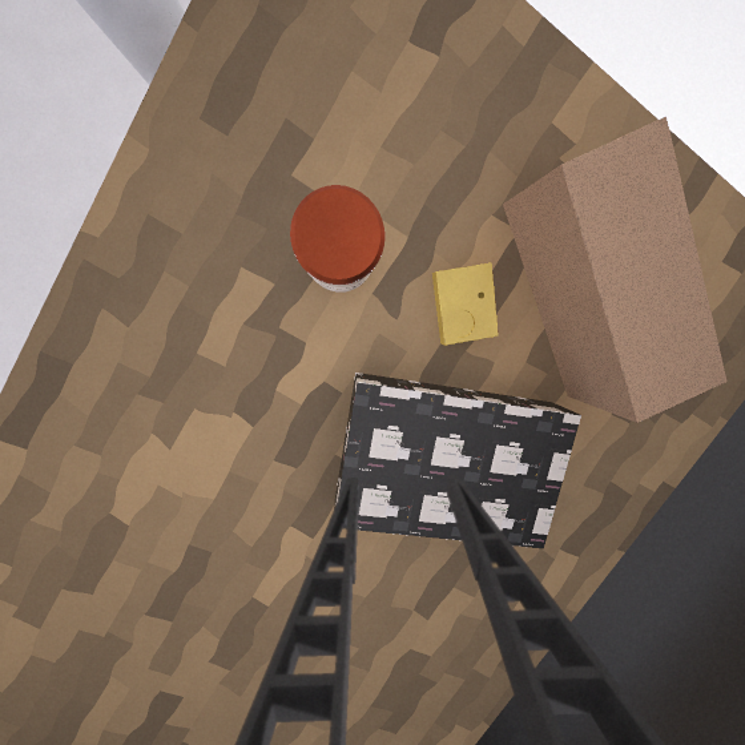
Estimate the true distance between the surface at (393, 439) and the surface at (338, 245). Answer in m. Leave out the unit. 0.198
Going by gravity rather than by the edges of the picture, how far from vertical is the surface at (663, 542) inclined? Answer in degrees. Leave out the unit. 0
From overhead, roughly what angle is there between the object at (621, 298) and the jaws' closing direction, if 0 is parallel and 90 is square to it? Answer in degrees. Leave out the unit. 67
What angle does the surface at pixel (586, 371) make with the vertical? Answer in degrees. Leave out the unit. 0
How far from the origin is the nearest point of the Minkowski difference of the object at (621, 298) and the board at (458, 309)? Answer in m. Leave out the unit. 0.040
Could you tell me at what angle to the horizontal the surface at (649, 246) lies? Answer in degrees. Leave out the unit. 0
